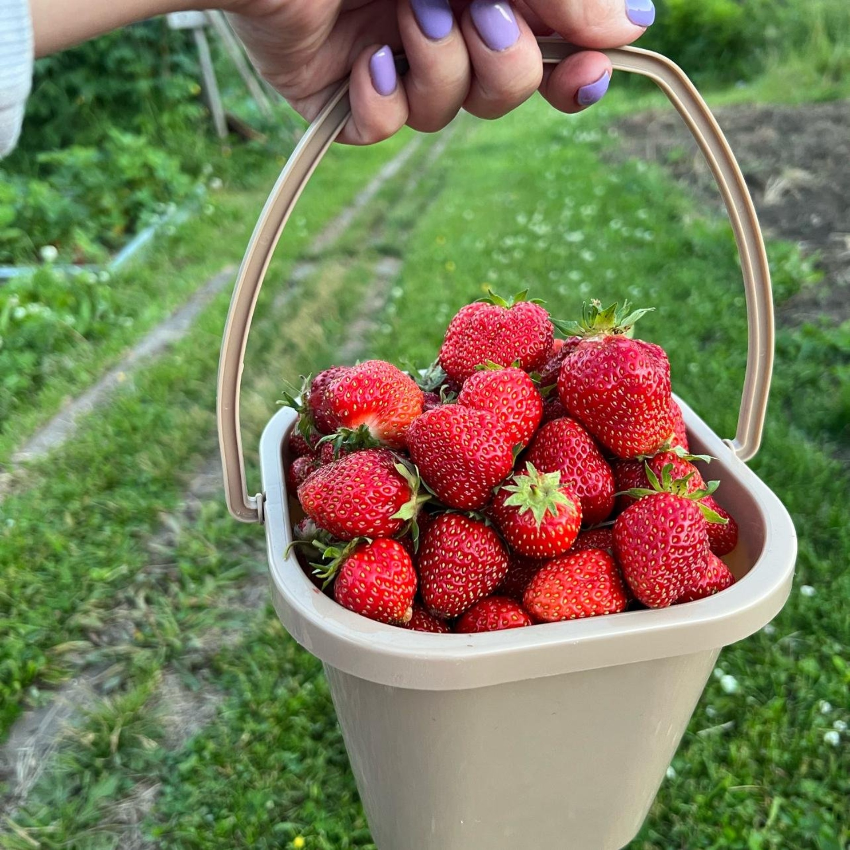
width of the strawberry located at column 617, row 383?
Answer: 3.5 cm.
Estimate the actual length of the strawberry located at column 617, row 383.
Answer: 5.0 cm.
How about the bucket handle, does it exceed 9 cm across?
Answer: Yes.
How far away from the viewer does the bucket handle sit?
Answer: 37.6 cm.
